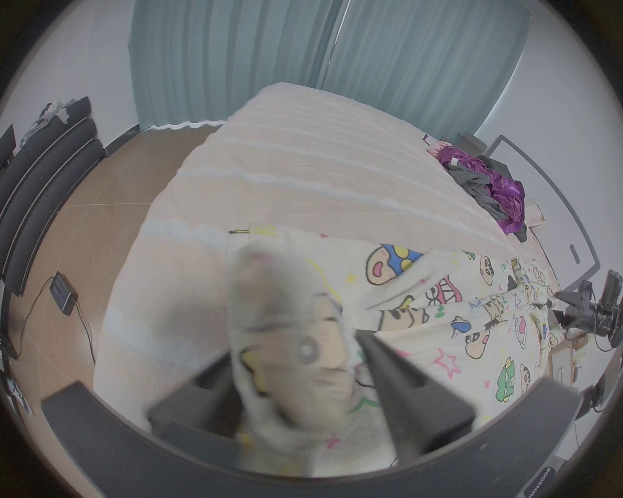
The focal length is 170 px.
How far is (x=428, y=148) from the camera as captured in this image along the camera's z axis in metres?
0.501

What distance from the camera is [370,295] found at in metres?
0.107

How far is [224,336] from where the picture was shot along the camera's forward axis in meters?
0.074

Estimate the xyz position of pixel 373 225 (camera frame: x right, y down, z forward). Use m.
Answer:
(0.057, -0.022, 0.149)

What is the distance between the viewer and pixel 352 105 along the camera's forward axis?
1.991ft

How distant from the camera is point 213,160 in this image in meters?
0.156

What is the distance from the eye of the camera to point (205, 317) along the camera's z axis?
0.076 meters

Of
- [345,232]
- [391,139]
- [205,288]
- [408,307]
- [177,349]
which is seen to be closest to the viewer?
[177,349]

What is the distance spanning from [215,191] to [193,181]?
3.1 cm

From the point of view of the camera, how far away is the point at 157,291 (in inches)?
2.97

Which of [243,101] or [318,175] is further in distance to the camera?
[243,101]

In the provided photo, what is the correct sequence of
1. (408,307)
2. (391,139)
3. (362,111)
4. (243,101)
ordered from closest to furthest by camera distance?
(408,307) < (391,139) < (362,111) < (243,101)

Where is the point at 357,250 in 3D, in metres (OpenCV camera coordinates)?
(0.033, 0.001, 0.117)

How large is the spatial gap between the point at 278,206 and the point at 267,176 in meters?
0.044

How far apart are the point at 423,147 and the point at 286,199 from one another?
24.95 inches

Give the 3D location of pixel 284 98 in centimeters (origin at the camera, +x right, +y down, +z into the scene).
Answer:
(-8.5, -47.2, 41.3)

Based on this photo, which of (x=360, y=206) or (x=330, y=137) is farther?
(x=330, y=137)

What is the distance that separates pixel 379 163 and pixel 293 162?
0.148 metres

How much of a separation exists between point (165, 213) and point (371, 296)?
0.167 meters

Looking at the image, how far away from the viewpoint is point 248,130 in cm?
21.4

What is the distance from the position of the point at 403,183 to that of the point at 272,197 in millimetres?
197

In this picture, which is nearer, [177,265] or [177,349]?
[177,349]

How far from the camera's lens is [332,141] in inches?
9.63
